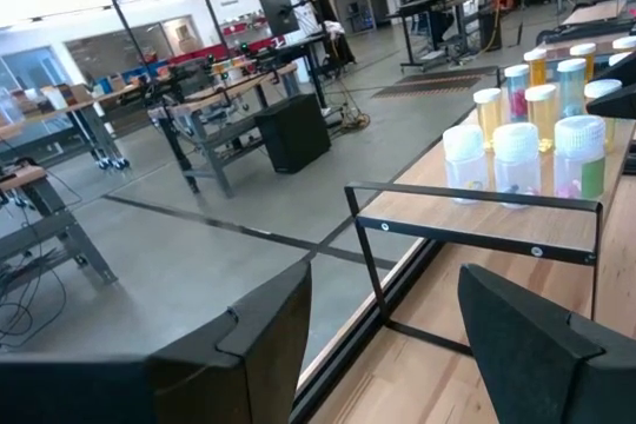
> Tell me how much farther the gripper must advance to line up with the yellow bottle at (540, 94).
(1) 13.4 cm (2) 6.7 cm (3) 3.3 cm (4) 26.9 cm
4
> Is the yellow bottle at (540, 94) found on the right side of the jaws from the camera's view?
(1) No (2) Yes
2
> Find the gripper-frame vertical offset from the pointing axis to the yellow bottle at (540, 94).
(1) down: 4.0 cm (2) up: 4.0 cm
2
